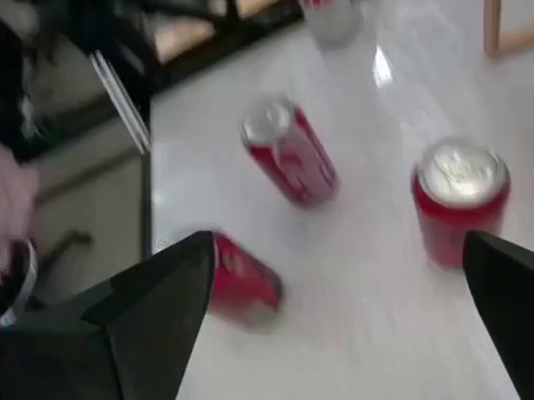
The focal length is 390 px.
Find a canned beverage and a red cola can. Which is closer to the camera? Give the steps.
Canned beverage: pixel (462, 179), depth ~ 25.1 cm
Red cola can: pixel (246, 289), depth ~ 32.8 cm
Compare the depths: 25.1 < 32.8
Closer: canned beverage
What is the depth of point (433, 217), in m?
0.265
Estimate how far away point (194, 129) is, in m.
0.585
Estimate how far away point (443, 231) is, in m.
0.277
